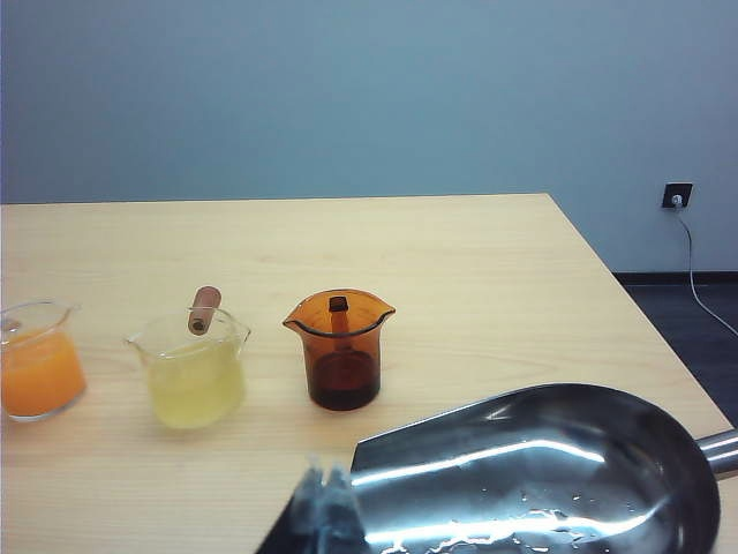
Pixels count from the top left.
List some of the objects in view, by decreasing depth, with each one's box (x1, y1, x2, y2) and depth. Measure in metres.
- black power outlet: [662, 182, 693, 208], 1.862 m
- brown glass cup: [283, 289, 396, 411], 0.355 m
- glass cup orange liquid: [1, 301, 85, 421], 0.335 m
- glass cup yellow liquid: [128, 308, 250, 429], 0.321 m
- metal scoop: [352, 384, 738, 554], 0.274 m

